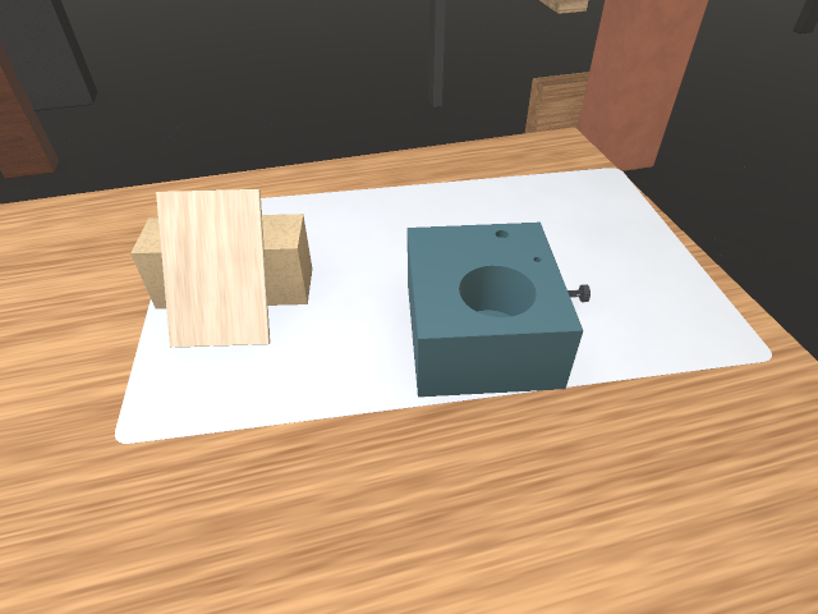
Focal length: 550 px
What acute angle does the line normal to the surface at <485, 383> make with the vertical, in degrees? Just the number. 90
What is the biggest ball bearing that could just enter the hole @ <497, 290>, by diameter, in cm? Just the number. 5.2
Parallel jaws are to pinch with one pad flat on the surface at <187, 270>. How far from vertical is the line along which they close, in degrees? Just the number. 54
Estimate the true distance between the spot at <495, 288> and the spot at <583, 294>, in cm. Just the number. 8.5
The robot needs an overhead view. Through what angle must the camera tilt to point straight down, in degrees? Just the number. 46
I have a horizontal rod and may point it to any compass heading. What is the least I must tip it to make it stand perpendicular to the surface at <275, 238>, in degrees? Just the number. 90
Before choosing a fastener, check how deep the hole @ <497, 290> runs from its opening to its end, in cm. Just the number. 4.4
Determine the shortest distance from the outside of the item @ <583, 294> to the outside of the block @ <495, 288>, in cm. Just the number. 1.5
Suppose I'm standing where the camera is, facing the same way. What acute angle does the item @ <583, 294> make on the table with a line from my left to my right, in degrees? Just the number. 3
